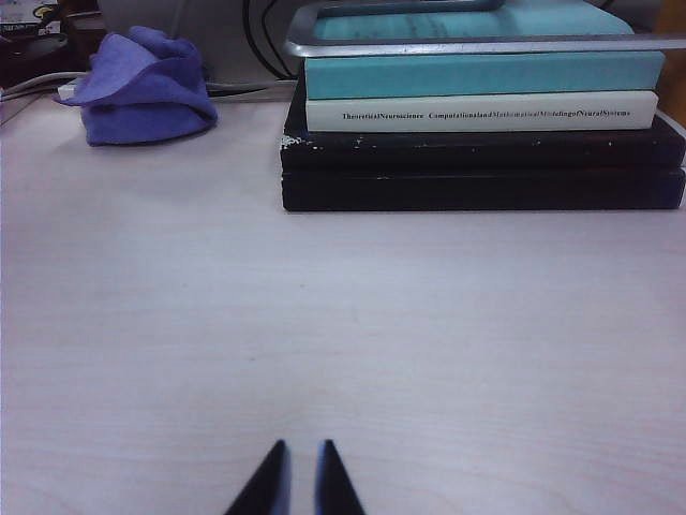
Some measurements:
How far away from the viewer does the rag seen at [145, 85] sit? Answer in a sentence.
The estimated depth of the rag seen at [145, 85] from the camera is 44 centimetres.
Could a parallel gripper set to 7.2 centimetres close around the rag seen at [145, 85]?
no
